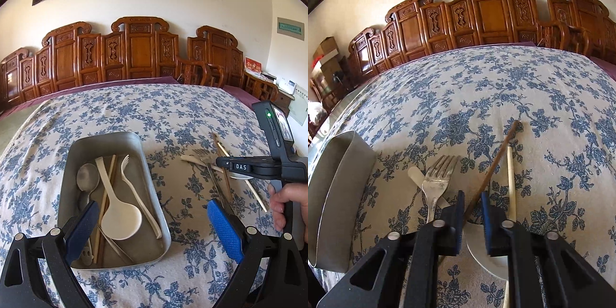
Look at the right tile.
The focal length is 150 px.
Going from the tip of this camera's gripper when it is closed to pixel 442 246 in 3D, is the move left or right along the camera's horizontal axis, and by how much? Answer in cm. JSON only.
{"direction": "left", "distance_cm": 2.1}

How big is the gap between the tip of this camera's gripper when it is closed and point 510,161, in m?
0.05

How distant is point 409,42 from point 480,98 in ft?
4.34

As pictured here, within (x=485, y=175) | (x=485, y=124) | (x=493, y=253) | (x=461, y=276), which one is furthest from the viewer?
(x=485, y=124)

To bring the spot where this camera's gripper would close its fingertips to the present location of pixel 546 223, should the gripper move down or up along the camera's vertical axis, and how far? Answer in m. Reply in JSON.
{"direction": "down", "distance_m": 0.018}

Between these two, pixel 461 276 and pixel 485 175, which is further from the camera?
pixel 485 175

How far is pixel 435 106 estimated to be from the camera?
23.9 cm

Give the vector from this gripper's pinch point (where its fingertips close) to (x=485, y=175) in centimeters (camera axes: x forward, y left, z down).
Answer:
(1.5, -1.3, -2.1)

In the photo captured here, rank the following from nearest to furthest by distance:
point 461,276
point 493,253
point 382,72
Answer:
point 493,253 → point 461,276 → point 382,72

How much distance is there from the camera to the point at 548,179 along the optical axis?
0.400ft

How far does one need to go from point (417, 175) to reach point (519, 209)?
109 millimetres

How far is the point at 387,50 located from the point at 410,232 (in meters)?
1.63

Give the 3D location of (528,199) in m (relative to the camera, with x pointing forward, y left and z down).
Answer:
(0.117, -0.059, 0.041)

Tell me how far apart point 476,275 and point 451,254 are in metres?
0.06

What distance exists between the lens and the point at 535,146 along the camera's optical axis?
147 millimetres

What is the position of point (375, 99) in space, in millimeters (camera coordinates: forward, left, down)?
(375, 272, -171)

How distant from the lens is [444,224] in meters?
0.08

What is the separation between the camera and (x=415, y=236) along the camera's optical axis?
7.1 cm

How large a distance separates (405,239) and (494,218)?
0.180 feet

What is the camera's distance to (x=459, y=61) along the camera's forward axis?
1.227ft

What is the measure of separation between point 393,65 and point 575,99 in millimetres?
1562

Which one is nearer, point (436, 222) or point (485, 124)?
point (436, 222)

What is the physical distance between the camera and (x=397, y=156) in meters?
0.19

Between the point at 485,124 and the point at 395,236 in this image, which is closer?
the point at 395,236

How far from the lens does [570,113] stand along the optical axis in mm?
164

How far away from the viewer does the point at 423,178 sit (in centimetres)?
14.7

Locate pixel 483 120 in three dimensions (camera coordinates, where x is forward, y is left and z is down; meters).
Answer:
(0.190, -0.029, -0.045)
